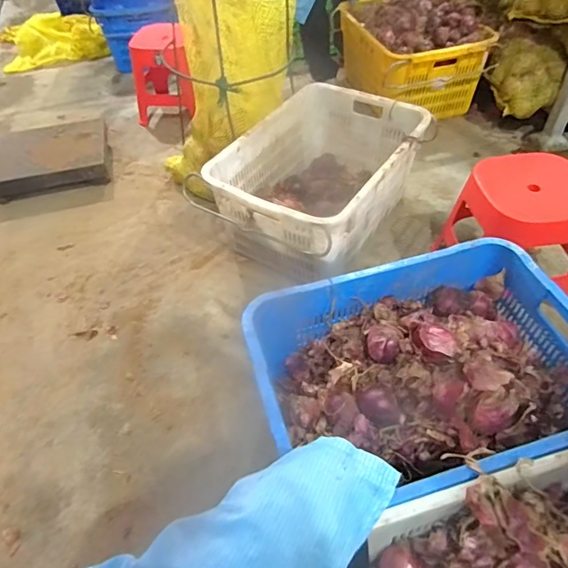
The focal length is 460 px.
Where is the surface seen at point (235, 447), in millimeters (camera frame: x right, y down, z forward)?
(-106, 361, 1006)

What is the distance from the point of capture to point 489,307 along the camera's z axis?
3.332 ft

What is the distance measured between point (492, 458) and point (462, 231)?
2.880 ft

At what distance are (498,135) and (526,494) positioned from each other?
1.51 m

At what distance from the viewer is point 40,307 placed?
4.335ft

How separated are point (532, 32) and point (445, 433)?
1527mm

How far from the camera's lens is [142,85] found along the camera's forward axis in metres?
1.88

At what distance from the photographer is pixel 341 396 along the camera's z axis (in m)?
0.89

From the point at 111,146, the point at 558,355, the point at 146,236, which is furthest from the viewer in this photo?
the point at 111,146

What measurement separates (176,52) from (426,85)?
0.92 metres

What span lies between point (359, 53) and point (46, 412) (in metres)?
1.69

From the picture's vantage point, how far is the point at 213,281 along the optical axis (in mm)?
1362

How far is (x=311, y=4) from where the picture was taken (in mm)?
1708

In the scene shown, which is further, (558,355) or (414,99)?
(414,99)

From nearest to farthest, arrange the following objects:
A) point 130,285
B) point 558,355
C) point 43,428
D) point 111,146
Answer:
point 558,355, point 43,428, point 130,285, point 111,146

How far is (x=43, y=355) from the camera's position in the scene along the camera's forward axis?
1.21 m

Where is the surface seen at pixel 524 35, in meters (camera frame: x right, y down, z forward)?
(0.851, -0.880, 1.617)

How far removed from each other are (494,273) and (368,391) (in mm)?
392

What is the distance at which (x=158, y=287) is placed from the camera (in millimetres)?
1363

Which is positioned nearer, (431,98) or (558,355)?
(558,355)

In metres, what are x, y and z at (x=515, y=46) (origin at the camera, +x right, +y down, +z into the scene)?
(0.825, -0.848, 1.630)

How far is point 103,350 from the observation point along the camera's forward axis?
47.51 inches

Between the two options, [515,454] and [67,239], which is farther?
[67,239]
